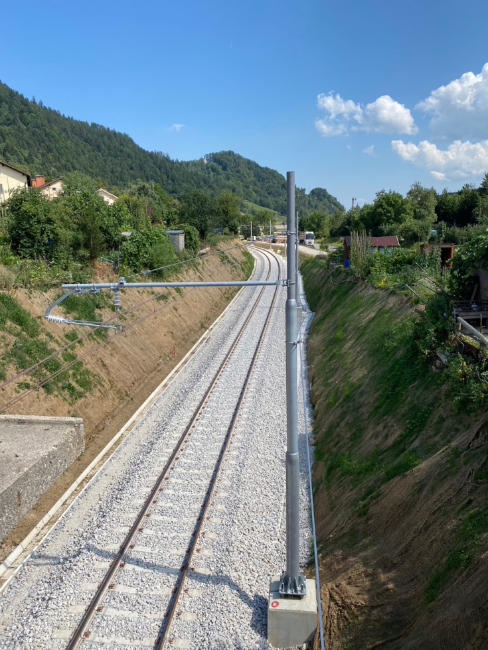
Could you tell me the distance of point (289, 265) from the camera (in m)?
8.22

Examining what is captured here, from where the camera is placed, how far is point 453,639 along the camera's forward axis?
19.4ft

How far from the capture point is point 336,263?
139ft

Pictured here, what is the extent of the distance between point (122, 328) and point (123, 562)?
48.9 feet

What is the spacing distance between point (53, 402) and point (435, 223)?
194 feet

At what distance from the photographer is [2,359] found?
54.3 feet

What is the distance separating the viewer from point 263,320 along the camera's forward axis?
34688mm

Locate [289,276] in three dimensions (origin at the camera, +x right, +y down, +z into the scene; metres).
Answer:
(0.80, -0.85, 7.91)

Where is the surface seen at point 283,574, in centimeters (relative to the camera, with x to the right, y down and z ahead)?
(78, 496, 903)

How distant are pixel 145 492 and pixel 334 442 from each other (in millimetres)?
5880

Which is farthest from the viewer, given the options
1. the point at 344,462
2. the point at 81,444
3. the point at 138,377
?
the point at 138,377

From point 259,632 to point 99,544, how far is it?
4.48m

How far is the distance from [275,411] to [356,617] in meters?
10.5

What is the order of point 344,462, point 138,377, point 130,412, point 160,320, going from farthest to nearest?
1. point 160,320
2. point 138,377
3. point 130,412
4. point 344,462

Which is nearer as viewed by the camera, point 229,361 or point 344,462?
point 344,462

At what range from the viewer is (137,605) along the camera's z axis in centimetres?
927

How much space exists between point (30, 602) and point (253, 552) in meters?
4.81

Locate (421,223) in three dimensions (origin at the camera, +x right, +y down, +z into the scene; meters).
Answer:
(20.28, -11.62, 51.78)

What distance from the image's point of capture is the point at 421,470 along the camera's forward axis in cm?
934

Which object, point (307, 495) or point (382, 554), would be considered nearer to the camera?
point (382, 554)

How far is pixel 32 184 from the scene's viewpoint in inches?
2325

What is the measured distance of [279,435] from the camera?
1630 centimetres

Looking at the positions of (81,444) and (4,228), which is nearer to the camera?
(81,444)
